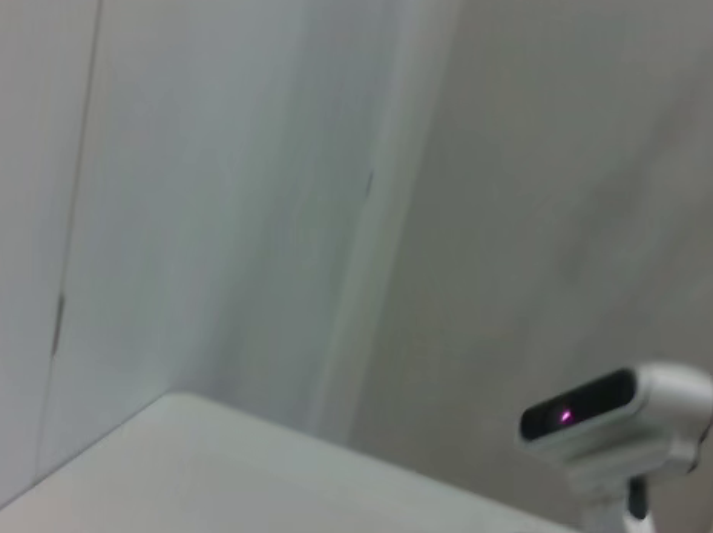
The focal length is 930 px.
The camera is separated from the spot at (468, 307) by 1605 millimeters.
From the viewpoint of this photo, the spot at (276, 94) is 847 millimeters away.
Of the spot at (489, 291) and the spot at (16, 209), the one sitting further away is the spot at (489, 291).
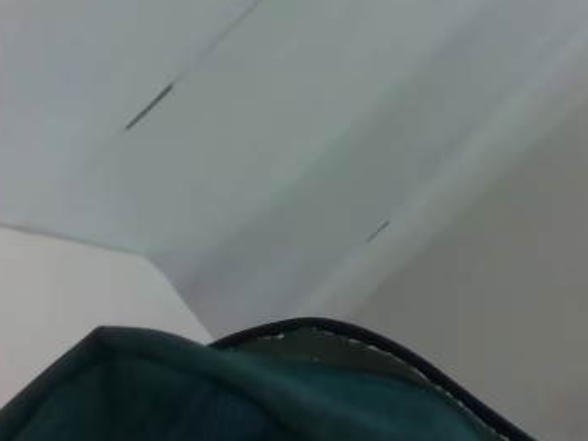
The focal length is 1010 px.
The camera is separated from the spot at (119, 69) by 613 millimeters.
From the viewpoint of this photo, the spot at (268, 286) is 1231 millimeters away.
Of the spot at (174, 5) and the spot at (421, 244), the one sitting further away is the spot at (421, 244).
